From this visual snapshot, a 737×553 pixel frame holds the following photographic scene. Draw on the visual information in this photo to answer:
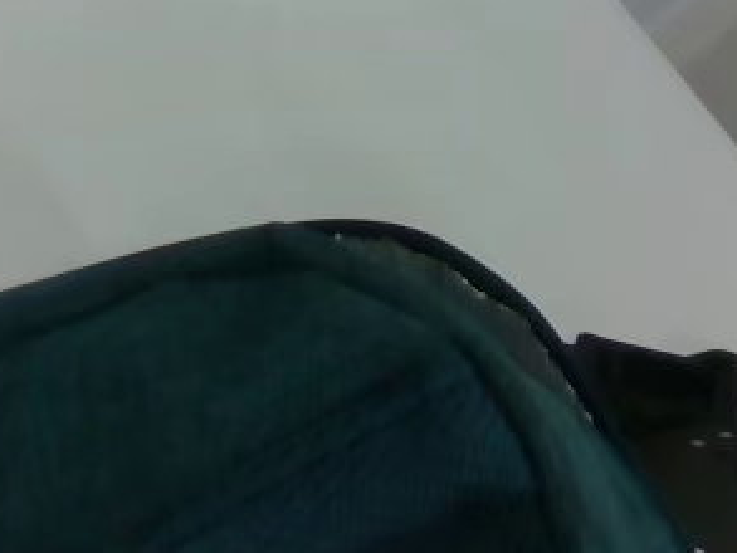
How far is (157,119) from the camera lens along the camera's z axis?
55.4 centimetres

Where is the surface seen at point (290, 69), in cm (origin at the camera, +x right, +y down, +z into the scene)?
(-3.2, -8.5, 62.6)

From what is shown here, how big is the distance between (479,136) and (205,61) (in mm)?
157

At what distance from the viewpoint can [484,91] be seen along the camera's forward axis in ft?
2.363

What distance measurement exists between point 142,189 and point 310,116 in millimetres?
111

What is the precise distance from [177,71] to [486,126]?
18.2 centimetres

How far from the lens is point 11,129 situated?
501 mm

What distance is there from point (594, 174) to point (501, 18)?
3.65 inches

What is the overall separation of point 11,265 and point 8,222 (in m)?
0.016

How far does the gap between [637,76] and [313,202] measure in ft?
0.999

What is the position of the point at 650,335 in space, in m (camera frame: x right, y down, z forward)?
(0.124, 0.026, 0.701)

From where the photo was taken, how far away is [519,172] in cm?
70.3

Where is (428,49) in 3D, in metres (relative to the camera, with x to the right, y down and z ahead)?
(0.028, -0.105, 0.708)

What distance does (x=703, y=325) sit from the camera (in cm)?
73.8

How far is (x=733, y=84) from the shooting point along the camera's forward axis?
59.89 inches

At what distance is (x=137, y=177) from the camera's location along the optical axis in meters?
0.530

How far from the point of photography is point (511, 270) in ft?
2.156

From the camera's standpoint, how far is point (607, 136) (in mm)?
777
